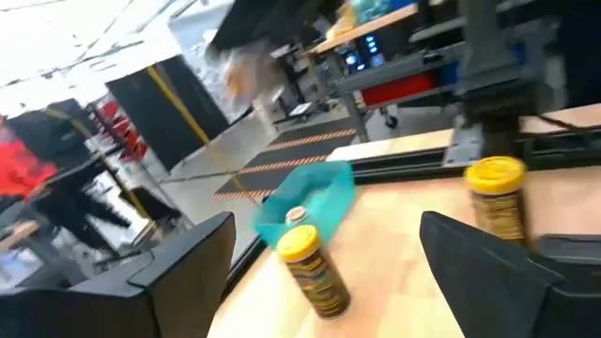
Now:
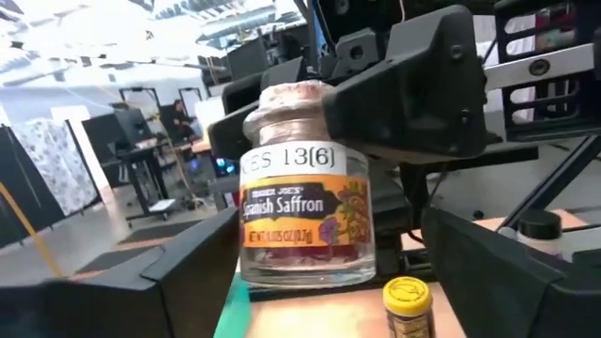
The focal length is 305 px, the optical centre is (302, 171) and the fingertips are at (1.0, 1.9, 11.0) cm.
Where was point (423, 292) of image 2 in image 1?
[515, 171]
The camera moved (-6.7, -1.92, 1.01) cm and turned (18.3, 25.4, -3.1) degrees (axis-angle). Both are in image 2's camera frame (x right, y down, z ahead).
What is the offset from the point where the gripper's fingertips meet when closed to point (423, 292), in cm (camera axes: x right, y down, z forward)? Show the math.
Same point in image 1: (515, 171)
Lens distortion: small
Without the rotation = (515, 171) rotated by (-18.3, -25.4, 3.1) degrees = (356, 271)
Shift in x = 356 - 423 = -67 px
Pixels from centre = 356 - 302 = 54 px
Depth = (focal length · move right - pixels from centre · move ahead) / shift = (305 · (-6.7) - 54 · 1.01) / (-67) = (-2043.5 - 54.54) / (-67) = -2098.04 / (-67) = 31.3 cm
Right of the camera = (x - centre x) · depth / focal length = (423 - 302) · 31.3 / 305 = 12.4 cm
Down from the camera = (y - centre y) · depth / focal length = (292 - 171) · 31.3 / 305 = 12.4 cm
From the fingertips = (right, down, depth) - fingertips = (12.4, 12.4, 31.3) - (1.0, 1.9, 11.0) = (11.4, 10.5, 20.3) cm
Is that point where the fingertips would close? no
